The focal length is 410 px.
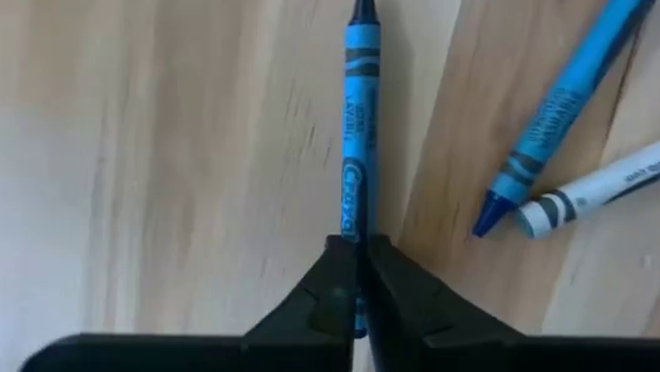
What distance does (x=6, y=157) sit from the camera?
115 mm

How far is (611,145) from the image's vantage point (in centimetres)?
10.3

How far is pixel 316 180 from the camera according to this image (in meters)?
0.110

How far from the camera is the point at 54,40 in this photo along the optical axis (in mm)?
108

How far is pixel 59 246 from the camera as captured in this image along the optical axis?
0.119 metres

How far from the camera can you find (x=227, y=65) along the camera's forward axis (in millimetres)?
106

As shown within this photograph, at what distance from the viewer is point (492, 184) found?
10.5 cm

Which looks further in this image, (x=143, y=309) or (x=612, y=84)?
(x=143, y=309)

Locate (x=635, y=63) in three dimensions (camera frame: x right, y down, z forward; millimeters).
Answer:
(74, -30, 99)

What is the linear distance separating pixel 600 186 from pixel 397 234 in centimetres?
5.1

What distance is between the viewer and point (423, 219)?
0.360 feet

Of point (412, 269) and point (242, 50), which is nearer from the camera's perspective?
point (412, 269)

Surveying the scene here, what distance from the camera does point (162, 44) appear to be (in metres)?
0.106

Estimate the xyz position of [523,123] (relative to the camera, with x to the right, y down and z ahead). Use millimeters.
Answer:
(49, -16, 104)

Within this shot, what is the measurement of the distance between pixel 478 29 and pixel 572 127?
3.4 centimetres

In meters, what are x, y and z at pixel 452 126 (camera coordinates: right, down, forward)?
(0.031, -0.015, 0.105)

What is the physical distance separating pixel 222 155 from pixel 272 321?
0.060 m

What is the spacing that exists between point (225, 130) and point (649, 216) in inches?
4.46

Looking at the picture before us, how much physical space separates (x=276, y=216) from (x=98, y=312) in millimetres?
64

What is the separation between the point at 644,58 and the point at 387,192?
0.070 m
